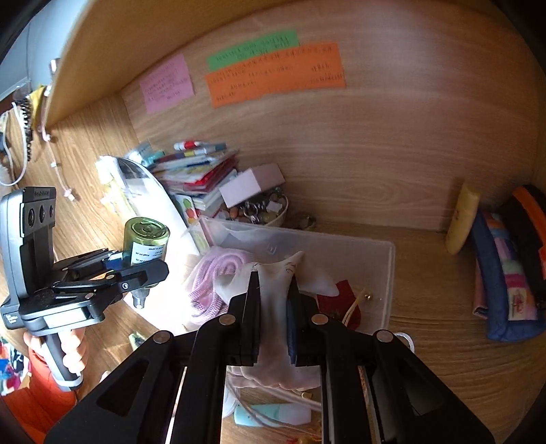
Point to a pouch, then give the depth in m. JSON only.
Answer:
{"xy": [275, 307], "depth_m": 0.095}

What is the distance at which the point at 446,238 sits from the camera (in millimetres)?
239

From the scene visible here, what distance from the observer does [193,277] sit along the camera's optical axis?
0.28 m

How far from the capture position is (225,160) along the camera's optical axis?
30.9 cm

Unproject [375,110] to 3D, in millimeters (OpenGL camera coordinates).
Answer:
(133, 146, -213)

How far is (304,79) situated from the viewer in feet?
0.73

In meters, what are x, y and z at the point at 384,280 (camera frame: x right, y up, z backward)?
(0.117, -0.055, -0.190)

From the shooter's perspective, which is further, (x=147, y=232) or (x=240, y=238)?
(x=240, y=238)

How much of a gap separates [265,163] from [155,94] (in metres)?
0.28

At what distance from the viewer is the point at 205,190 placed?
287 millimetres

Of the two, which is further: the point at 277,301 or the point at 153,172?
the point at 153,172

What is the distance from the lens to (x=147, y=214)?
35.3cm

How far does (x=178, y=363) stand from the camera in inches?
2.46

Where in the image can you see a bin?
[386,273]

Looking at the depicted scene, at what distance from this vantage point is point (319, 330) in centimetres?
7.3

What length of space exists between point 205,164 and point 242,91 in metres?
0.12

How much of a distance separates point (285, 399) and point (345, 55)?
383 millimetres

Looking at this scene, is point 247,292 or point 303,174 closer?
point 247,292

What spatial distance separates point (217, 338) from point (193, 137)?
15.08 inches
